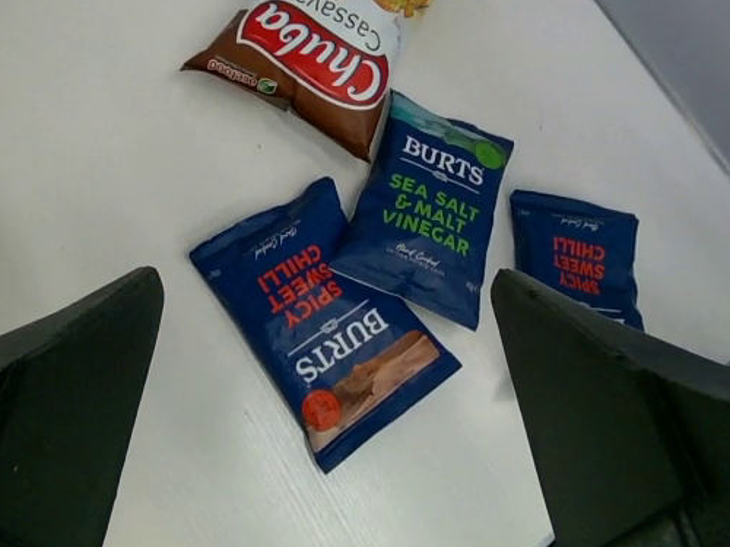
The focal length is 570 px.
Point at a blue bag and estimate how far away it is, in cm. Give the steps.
Pixel: (343, 349)
Edge pixels: (256, 214), (392, 420)
Size in the image = sqrt((392 - 256)**2 + (420 - 214)**2) = 247 px
True size ~ 19.5 cm
Distance = focal length * true size / size in the image = 570 * 19.5 / 247 = 45.0 cm
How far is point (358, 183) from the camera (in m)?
0.515
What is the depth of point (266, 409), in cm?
43.5
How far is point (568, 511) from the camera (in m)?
0.104
